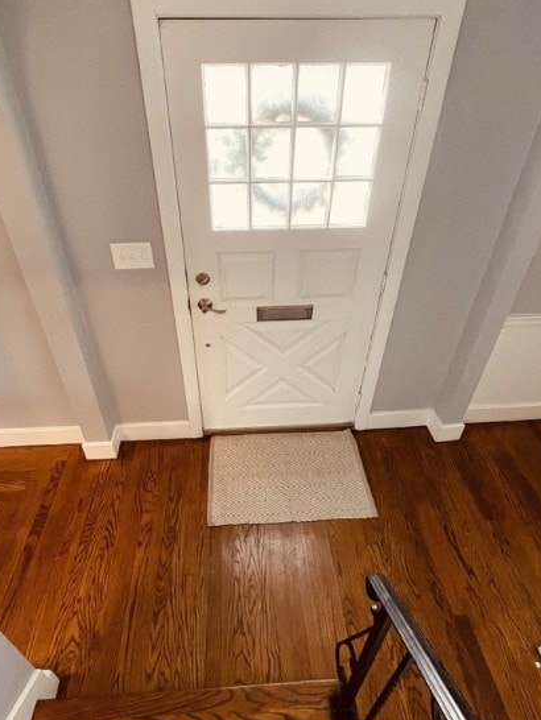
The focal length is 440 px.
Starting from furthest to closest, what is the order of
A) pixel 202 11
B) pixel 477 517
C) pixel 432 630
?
pixel 477 517, pixel 432 630, pixel 202 11

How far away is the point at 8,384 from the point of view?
2235 millimetres

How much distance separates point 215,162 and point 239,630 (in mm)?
1826

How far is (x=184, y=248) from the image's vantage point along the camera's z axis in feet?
5.85

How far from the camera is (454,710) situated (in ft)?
2.58

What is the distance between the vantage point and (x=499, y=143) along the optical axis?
160 cm

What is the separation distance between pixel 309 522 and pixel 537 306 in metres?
1.57

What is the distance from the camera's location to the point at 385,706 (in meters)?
1.70

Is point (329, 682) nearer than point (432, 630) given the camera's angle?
Yes

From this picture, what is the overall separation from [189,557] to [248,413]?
0.76 metres

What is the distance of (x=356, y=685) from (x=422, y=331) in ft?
4.80

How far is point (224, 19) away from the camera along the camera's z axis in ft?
4.19

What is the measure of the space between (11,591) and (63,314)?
1.19 m

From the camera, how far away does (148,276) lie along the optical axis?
6.12ft

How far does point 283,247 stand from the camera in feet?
5.97

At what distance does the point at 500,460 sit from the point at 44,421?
248 cm

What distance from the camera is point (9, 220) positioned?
5.11ft

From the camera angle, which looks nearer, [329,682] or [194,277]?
[329,682]

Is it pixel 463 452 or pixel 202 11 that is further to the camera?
pixel 463 452

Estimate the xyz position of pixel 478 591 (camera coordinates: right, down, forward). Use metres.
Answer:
(0.87, 0.95, 2.00)

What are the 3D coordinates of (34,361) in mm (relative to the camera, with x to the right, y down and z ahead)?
(-1171, -4, 2154)

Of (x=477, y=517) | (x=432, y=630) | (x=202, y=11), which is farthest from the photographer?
(x=477, y=517)

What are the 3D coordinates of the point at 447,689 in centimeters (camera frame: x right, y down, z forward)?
(30, 55, 82)
